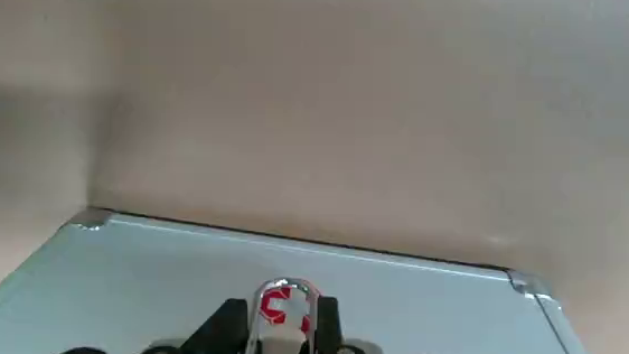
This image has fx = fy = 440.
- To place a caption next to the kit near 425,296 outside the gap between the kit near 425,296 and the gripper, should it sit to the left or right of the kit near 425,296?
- Right.
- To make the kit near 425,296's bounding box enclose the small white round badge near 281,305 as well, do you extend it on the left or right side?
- Left.
